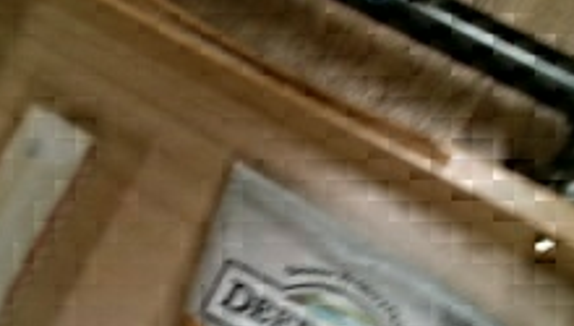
| the spot at [340, 9] vs the spot at [202, 32] nearer | the spot at [202, 32] |
| the spot at [3, 204] depth from viewpoint | 335 millimetres |
| sensor-to-spot at [74, 215] distance | 366 millimetres |
